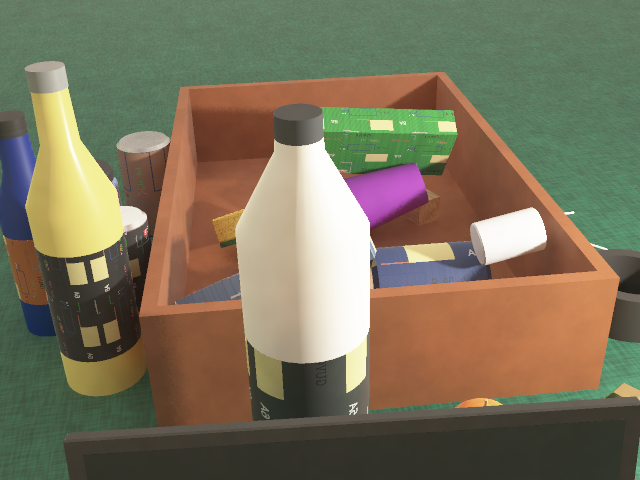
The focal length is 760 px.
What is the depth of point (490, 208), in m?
0.94
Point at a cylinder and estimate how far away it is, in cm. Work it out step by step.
Location: (508, 236)
Opposite edges: (473, 245), (543, 226)
Size in the image = √((543 - 473)² + (245 - 226)²) = 73 px
Actual size ≈ 6.8 cm
Depth = focal length · actual size / size in the image = 760 · 6.8 / 73 = 70.8 cm
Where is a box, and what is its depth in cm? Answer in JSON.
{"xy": [388, 138], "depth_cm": 90.3}
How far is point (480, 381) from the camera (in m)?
0.68
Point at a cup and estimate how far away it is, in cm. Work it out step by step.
Location: (388, 192)
Opposite edges: (379, 170), (400, 215)
Size in the image = √((400 - 379)² + (215 - 170)²) = 50 px
Actual size ≈ 6.1 cm
Depth = focal length · actual size / size in the image = 760 · 6.1 / 50 = 92.7 cm
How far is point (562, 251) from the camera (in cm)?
72.2
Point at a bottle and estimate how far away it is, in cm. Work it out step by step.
Location: (304, 280)
Opposite edges: (238, 264), (369, 256)
Size in the image = √((369 - 238)² + (264 - 256)²) = 131 px
Actual size ≈ 8.4 cm
Depth = focal length · actual size / size in the image = 760 · 8.4 / 131 = 48.7 cm
